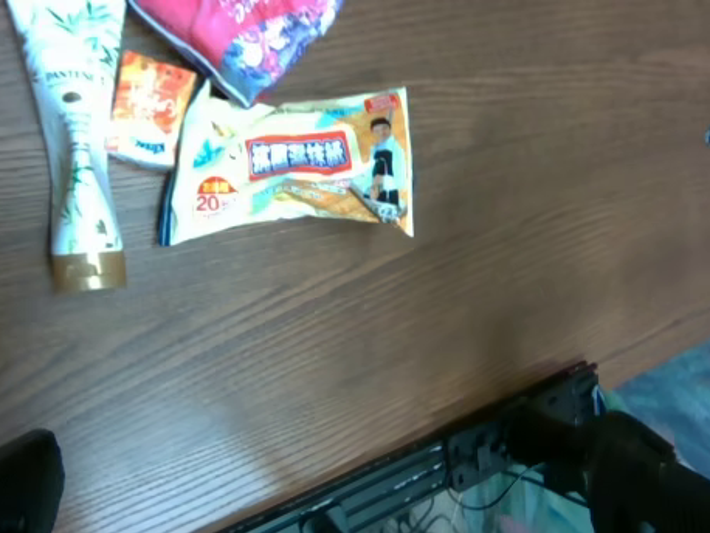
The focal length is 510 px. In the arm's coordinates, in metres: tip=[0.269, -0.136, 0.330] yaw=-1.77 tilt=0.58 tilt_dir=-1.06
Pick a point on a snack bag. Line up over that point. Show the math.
Snack bag: pixel (295, 160)
Going straight down, the gripper lands at: (124, 285)
Error right in the picture ~ 0.127 m
Error up in the picture ~ 0.101 m
Picture right, in the arm's axes = (cos(yaw), sin(yaw)) = (cos(-1.77), sin(-1.77)) = (-0.198, -0.980)
Picture up, in the arm's axes = (-sin(yaw), cos(yaw)) = (0.980, -0.198)
Move = error right * picture right + error up * picture up = 0.127 * (-0.198, -0.980) + 0.101 * (0.980, -0.198) = (0.074, -0.144) m
Target = tip + move = (0.269, -0.136) + (0.074, -0.144) = (0.343, -0.280) m
Distance to move = sqrt(0.074**2 + (-0.144)**2) = 0.162 m
Lined up already (within 0.02 m)? 0.162 >= 0.02, so no
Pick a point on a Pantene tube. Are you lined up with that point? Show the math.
Pantene tube: pixel (68, 28)
Going straight down, the gripper lands at: (124, 285)
Error right in the picture ~ -0.035 m
Error up in the picture ~ 0.181 m
Picture right, in the arm's axes = (cos(yaw), sin(yaw)) = (cos(-1.77), sin(-1.77)) = (-0.198, -0.980)
Picture up, in the arm's axes = (-sin(yaw), cos(yaw)) = (0.980, -0.198)
Move = error right * picture right + error up * picture up = -0.035 * (-0.198, -0.980) + 0.181 * (0.980, -0.198) = (0.184, -0.002) m
Target = tip + move = (0.269, -0.136) + (0.184, -0.002) = (0.453, -0.138) m
Distance to move = sqrt(0.184**2 + (-0.002)**2) = 0.184 m
Lined up (within 0.02 m)? 0.184 >= 0.02, so no
